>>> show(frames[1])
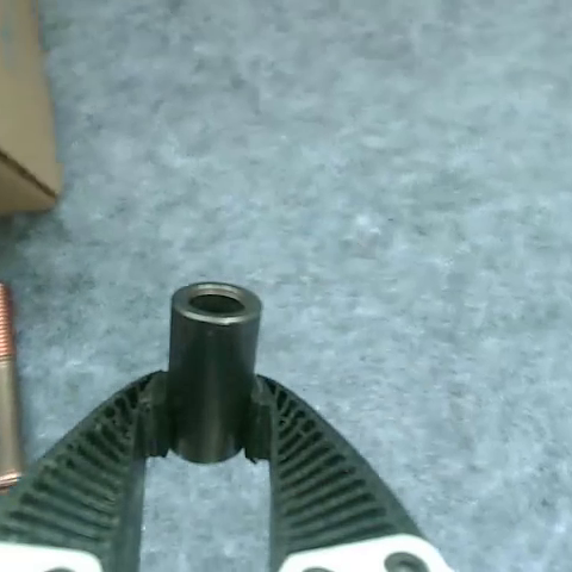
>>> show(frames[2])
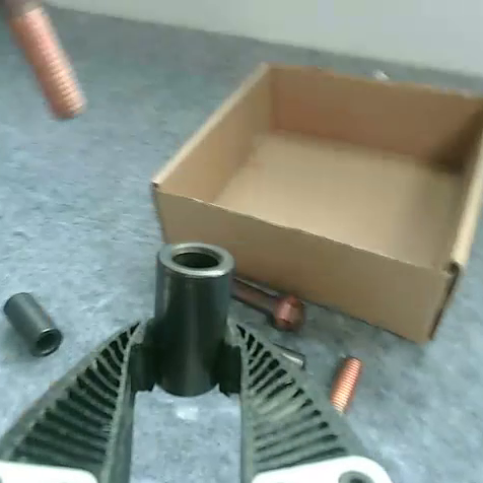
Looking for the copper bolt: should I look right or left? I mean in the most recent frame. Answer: right
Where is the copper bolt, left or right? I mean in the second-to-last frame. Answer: left
